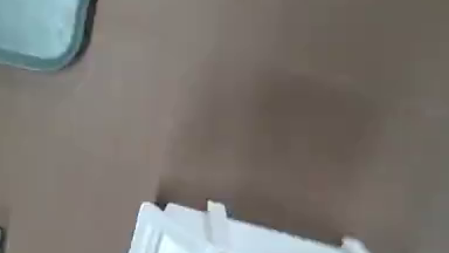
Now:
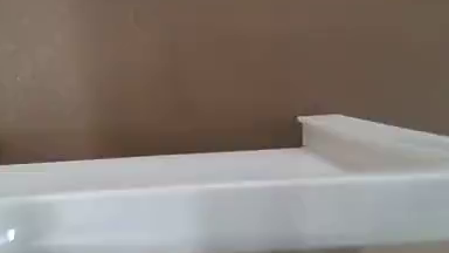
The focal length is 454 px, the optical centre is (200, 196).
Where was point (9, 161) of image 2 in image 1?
[228, 216]
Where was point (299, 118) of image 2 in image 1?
[343, 237]
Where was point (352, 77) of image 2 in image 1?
[368, 228]
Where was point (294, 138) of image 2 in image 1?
[337, 243]
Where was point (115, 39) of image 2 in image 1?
[286, 186]
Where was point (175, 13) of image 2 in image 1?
[312, 185]
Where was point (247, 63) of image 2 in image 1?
[331, 210]
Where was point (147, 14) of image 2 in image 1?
[302, 182]
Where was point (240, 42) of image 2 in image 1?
[331, 202]
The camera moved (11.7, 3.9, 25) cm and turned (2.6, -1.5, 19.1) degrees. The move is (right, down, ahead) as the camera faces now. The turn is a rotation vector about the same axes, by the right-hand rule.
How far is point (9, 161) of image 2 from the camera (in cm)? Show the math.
In image 1: (228, 216)
Lens distortion: small
With the camera's turn undone = (228, 216) rotated by (-2.6, 1.5, -19.1) degrees = (248, 224)
Disparity in x = 248 - 9 = 239 px
Pixels from centre = 248 - 200 = 48 px
Depth = (focal length * move right - pixels from centre * move ahead) / disparity = (454 * 11.7 - 48 * 25) / 239 = (5311.8 - 1200) / 239 = 4111.8 / 239 = 17.2 cm
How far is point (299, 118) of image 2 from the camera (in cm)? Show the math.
In image 1: (343, 237)
Lens distortion: small
With the camera's turn undone = (343, 237) rotated by (-2.6, 1.5, -19.1) degrees = (365, 206)
Disparity in y = 206 - 118 = 88 px
Pixels from centre = 206 - 196 = 10 px
Depth = (focal length * move down - pixels from centre * move ahead) / disparity = (454 * 3.9 - 10 * 25) / 88 = (1770.6 - 250) / 88 = 1520.6 / 88 = 17.3 cm
